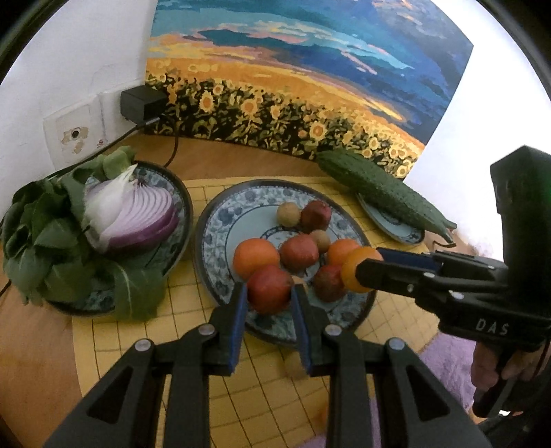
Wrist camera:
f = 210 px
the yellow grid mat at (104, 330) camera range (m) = 0.11
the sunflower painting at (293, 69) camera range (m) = 0.22
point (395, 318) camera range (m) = 0.18
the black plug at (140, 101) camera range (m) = 0.19
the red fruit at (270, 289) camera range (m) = 0.12
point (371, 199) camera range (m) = 0.26
